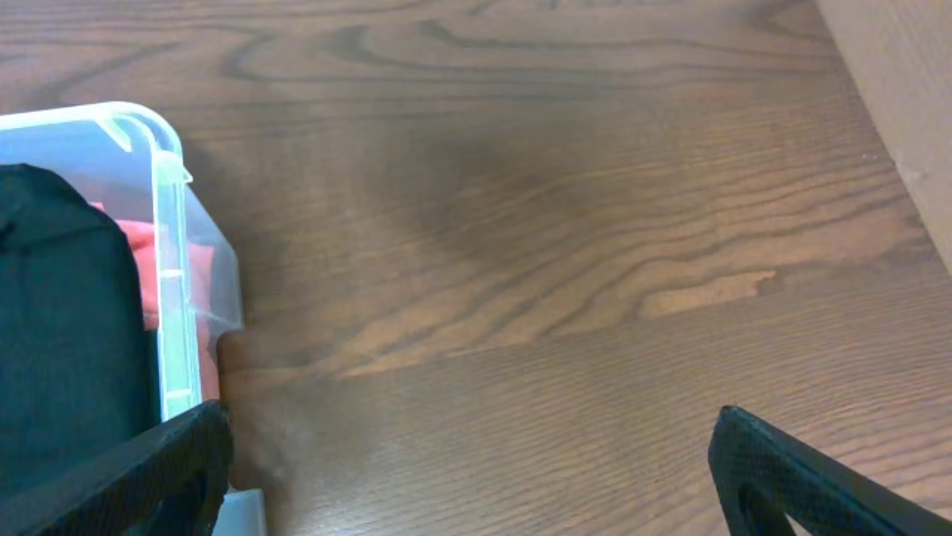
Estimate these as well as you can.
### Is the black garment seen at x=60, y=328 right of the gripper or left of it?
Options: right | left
left

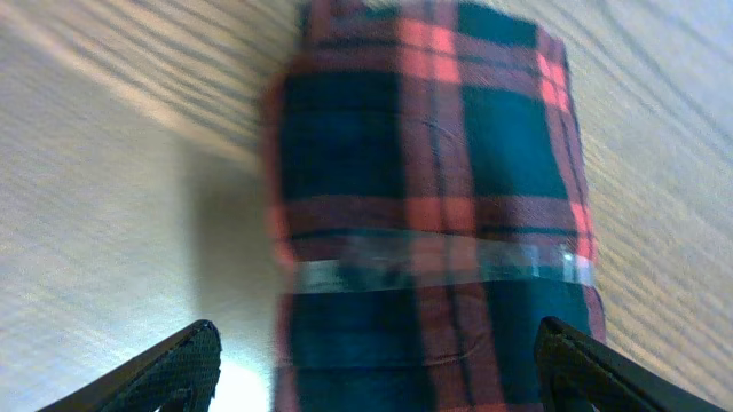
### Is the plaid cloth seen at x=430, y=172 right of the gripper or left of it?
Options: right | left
right

